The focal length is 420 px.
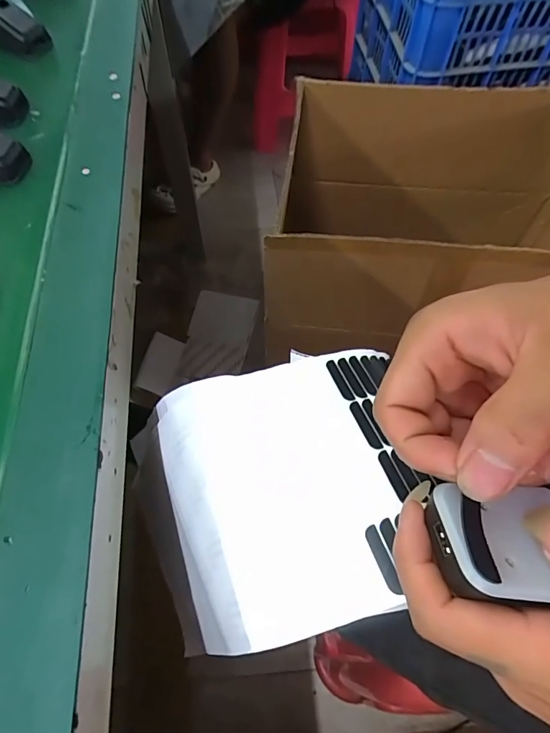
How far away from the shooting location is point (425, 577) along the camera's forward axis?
0.488 ft

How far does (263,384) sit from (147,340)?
2.842 feet

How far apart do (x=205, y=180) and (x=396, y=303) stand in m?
1.04

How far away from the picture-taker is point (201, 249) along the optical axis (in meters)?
1.18

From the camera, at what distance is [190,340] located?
3.731 feet

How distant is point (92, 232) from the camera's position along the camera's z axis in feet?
1.08

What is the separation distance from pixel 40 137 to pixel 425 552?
0.47 m

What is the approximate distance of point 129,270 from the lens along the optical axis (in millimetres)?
347

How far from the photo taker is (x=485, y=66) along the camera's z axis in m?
0.71

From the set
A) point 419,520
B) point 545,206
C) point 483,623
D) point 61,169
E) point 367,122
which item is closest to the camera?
point 483,623

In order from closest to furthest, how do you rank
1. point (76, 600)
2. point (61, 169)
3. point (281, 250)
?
point (76, 600) → point (61, 169) → point (281, 250)

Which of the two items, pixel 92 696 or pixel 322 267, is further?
pixel 322 267

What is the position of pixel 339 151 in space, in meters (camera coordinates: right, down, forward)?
(0.115, -0.392, 0.816)

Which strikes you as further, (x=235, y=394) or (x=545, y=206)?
(x=545, y=206)

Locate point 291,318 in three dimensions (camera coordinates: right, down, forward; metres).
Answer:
(0.024, -0.075, 0.680)

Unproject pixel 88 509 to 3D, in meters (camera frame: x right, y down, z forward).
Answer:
(-0.101, 0.078, 0.220)

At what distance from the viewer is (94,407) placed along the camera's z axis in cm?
25.3

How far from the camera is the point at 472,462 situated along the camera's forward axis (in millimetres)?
151

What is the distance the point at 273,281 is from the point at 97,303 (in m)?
0.36

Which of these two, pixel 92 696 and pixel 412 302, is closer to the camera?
pixel 92 696

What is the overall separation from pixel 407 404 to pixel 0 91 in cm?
47.1

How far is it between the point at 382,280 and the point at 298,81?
1.257 feet

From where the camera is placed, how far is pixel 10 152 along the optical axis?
361 millimetres
